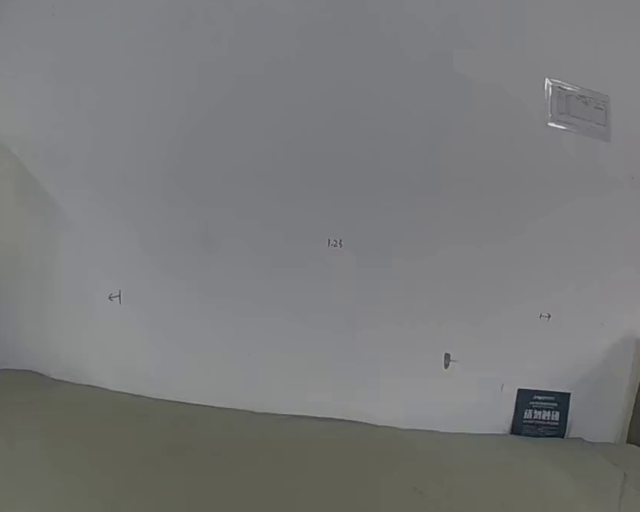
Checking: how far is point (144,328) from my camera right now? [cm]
120 cm
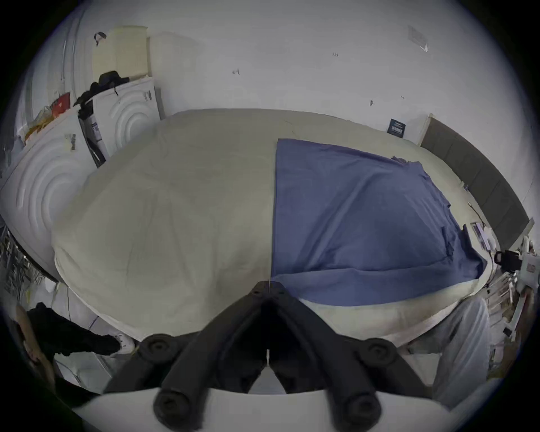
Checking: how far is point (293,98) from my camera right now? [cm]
89 cm
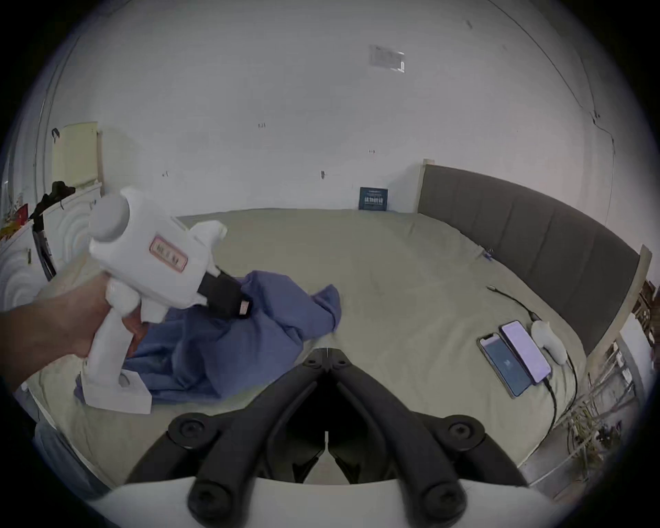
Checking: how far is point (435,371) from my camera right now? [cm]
24 cm
